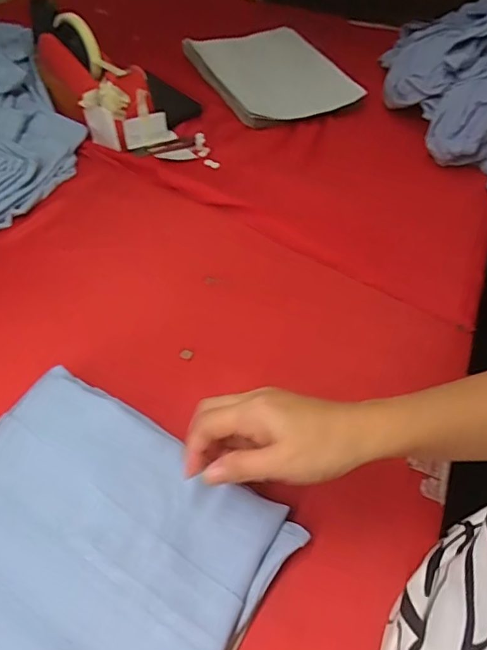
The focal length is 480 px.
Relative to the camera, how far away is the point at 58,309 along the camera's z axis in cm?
53.6

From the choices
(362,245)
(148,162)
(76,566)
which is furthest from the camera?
(148,162)

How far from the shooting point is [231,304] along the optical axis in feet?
1.736

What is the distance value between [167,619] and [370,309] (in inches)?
13.81

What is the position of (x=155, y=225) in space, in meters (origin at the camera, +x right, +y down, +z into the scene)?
(-0.107, -0.122, 0.594)

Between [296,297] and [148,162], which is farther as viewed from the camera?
[148,162]

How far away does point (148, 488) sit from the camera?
36.3cm

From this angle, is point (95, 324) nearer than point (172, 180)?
Yes

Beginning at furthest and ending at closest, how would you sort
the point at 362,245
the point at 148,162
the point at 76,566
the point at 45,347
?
the point at 148,162 → the point at 362,245 → the point at 45,347 → the point at 76,566

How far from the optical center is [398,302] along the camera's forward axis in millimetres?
533

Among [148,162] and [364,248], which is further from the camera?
[148,162]

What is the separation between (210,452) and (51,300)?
0.306 m

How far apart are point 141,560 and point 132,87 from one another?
0.583 metres

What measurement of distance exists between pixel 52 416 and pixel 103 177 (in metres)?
0.376

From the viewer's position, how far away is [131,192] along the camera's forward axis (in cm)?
62.4

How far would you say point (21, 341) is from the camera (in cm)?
52.3

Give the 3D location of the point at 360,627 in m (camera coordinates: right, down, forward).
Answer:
(0.084, 0.219, 0.347)

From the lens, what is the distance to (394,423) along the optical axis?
0.318 metres

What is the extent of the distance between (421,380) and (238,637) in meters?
0.282

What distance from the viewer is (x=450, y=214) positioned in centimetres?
63.1

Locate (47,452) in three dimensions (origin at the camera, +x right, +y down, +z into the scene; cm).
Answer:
(-14.7, 9.6, 36.3)

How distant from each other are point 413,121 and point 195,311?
0.448 meters

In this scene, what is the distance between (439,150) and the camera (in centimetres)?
66.3
